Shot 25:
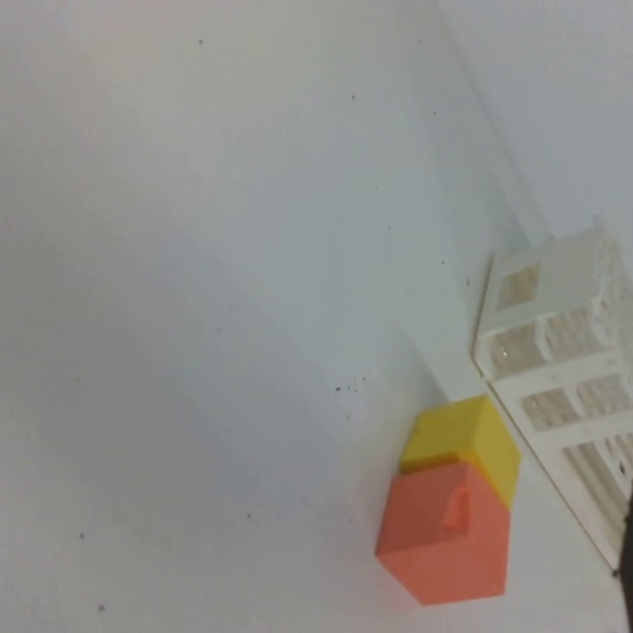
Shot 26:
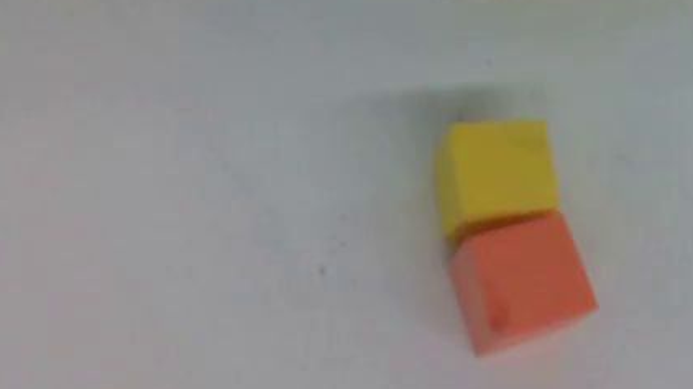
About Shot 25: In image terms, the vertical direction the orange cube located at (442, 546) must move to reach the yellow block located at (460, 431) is up.
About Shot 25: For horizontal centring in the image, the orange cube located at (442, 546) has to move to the left.
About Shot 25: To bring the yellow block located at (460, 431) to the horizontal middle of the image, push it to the left.
